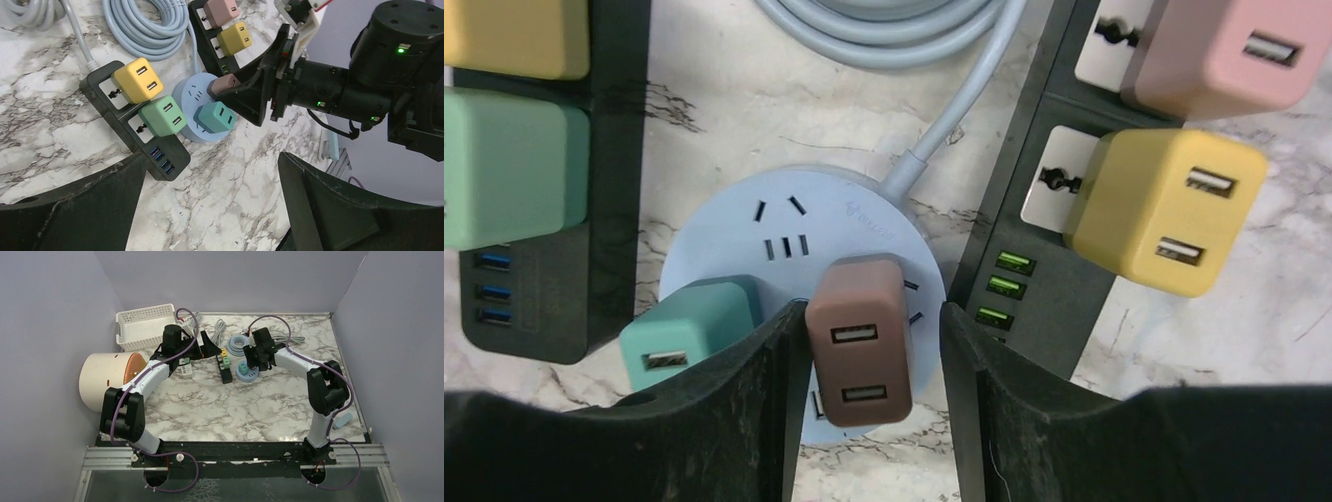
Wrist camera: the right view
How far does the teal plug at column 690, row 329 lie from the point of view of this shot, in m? I'd estimate 0.122 m.
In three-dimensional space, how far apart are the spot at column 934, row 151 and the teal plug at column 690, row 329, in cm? Somewhere around 11.2 cm.
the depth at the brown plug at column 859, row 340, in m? It's about 0.122 m away.
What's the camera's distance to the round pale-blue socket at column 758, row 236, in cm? I'd say 16.0 cm.
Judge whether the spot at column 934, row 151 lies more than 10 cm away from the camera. Yes
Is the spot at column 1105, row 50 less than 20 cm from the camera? Yes
